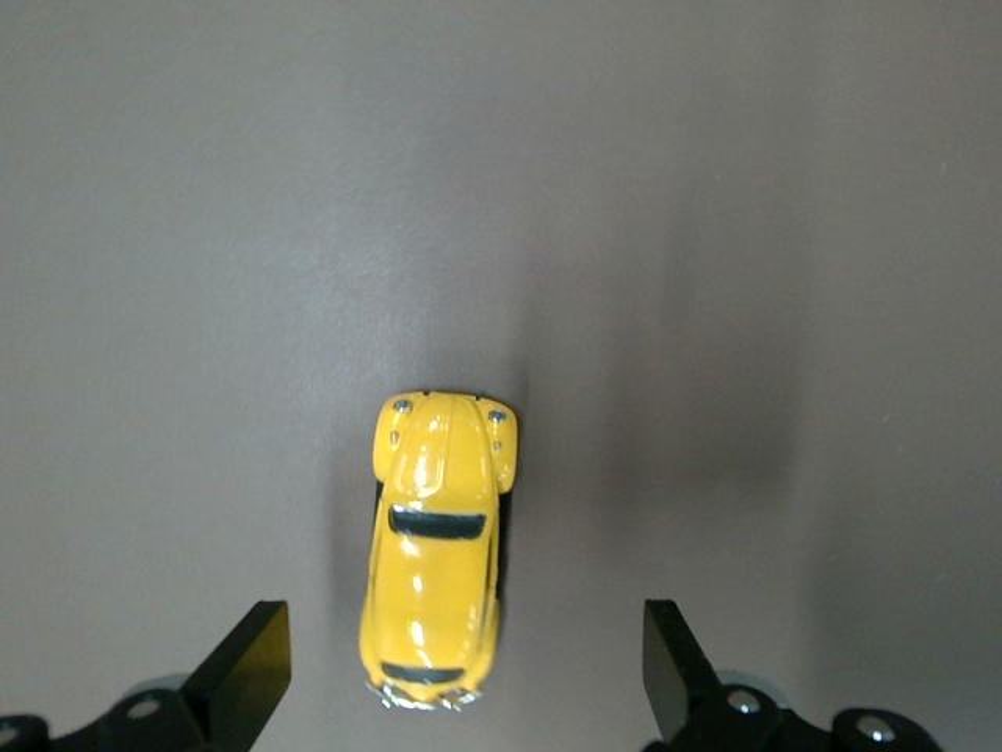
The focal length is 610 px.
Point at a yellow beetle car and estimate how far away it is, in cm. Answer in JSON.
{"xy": [446, 447], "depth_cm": 19.0}
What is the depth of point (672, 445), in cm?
21.7
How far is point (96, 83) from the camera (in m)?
0.201
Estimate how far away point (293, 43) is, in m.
0.202
